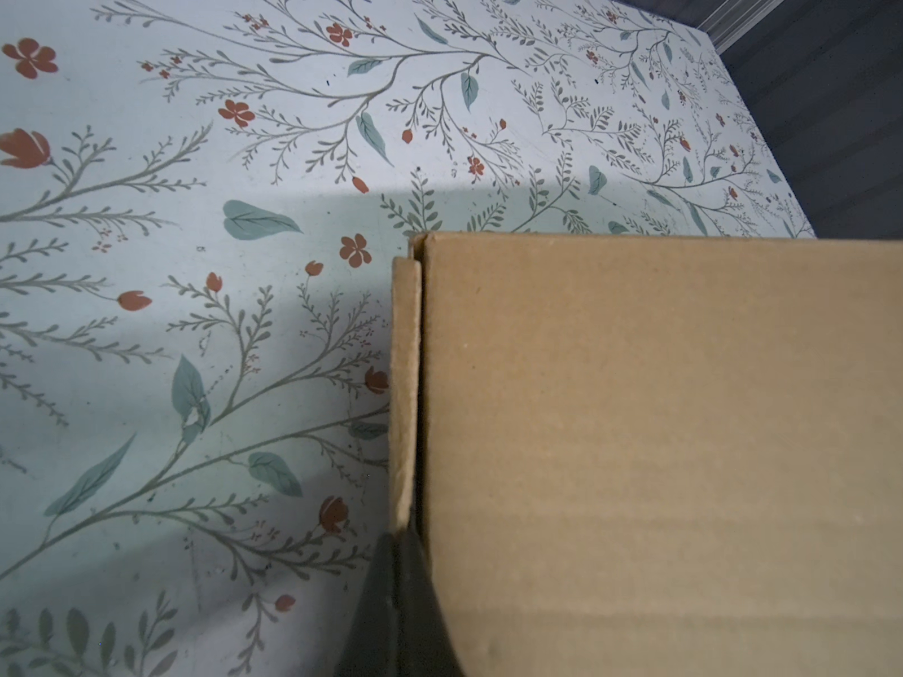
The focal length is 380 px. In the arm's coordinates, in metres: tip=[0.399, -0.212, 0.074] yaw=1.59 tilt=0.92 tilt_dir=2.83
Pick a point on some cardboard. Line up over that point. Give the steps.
Cardboard: pixel (672, 435)
Where the gripper would land: (331, 540)
Error right in the image ≈ 0.066 m
Error up in the image ≈ 0.027 m
Image right, in the arm's axes = (cos(yaw), sin(yaw)) = (cos(1.59), sin(1.59)) = (-0.019, 1.000)
Image up, in the arm's axes = (-sin(yaw), cos(yaw)) = (-1.000, -0.019)
Move = error right * image right + error up * image up = 0.066 * (-0.019, 1.000) + 0.027 * (-1.000, -0.019) = (-0.028, 0.065) m
Target = tip + move = (0.399, -0.212) + (-0.028, 0.065) = (0.371, -0.147) m
Distance to move = sqrt((-0.028)^2 + 0.065^2) = 0.071 m
Lined up already (within 0.02 m)? 0.071 >= 0.02, so no
